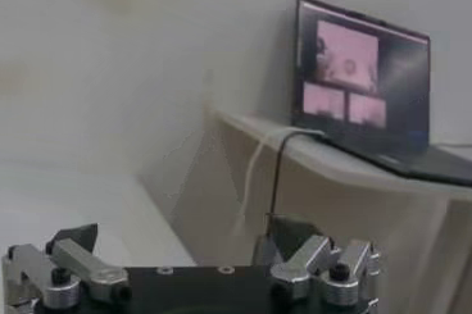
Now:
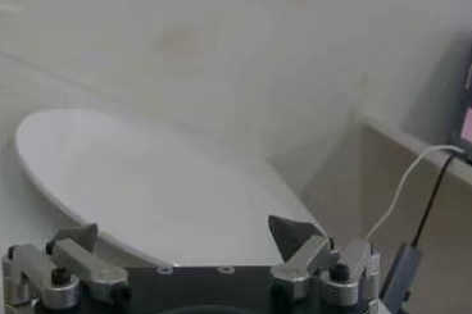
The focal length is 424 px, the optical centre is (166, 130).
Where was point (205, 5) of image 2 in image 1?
[26, 36]
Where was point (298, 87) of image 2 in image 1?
[145, 98]
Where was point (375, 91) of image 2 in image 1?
[221, 84]
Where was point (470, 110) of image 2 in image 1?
[306, 85]
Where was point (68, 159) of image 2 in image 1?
out of view
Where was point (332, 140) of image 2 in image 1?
[194, 140]
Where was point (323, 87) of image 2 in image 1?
[171, 92]
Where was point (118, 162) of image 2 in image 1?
out of view
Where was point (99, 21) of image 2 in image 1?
out of view
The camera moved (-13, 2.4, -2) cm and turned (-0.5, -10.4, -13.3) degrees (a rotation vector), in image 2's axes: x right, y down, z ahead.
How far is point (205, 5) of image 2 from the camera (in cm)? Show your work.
In image 1: (26, 36)
Lens distortion: small
With the camera's turn undone = (26, 36) rotated by (0.5, 10.4, 13.3) degrees = (131, 16)
Parallax in x = 131 - 205 = -74 px
Pixels from centre = 131 - 166 = -35 px
Depth = (focal length * move right - pixels from centre * move ahead) / parallax = (424 * (-13) - (-35) * (-2)) / (-74) = (-5512 - 70) / (-74) = -5582 / (-74) = 75.4 cm
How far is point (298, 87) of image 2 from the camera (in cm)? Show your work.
In image 1: (145, 98)
Lens distortion: small
With the camera's turn undone = (145, 98) rotated by (0.5, 10.4, 13.3) degrees = (230, 99)
Parallax in x = 230 - 298 = -68 px
Pixels from centre = 230 - 166 = 64 px
Depth = (focal length * move right - pixels from centre * move ahead) / parallax = (424 * (-13) - 64 * (-2)) / (-68) = (-5512 - (-128)) / (-68) = -5384 / (-68) = 79.2 cm
